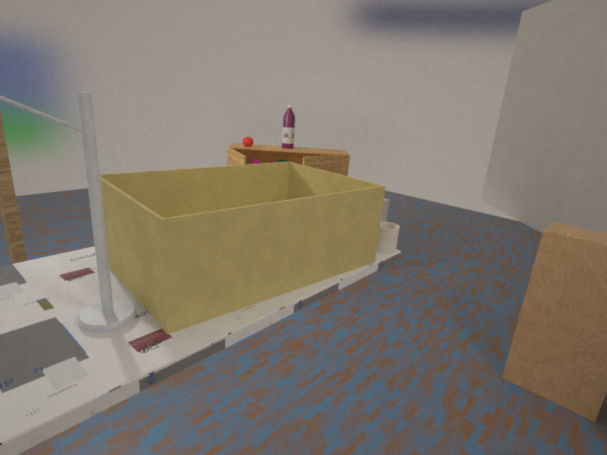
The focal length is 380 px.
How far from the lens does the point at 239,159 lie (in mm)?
2494

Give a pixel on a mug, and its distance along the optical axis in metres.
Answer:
(388, 237), 1.135 metres

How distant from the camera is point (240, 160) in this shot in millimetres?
2479

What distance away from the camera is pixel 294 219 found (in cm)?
83.0

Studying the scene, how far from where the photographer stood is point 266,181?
4.091ft

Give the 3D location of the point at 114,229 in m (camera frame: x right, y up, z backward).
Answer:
(-0.419, -0.004, -0.853)

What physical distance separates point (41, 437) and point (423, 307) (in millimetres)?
2340

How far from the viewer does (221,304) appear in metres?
0.765

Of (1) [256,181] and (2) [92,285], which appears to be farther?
(1) [256,181]

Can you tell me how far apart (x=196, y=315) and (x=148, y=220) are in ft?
0.663

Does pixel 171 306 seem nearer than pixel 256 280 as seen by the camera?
Yes

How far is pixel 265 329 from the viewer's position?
2.176 meters

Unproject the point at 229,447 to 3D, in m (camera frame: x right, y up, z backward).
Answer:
(-0.276, -0.823, -1.433)

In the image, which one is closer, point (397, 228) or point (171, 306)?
point (171, 306)

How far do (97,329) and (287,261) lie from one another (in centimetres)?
38.7

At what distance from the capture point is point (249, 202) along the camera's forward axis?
4.016 ft

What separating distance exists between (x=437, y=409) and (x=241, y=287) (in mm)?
1334

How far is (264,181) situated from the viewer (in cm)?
124.1
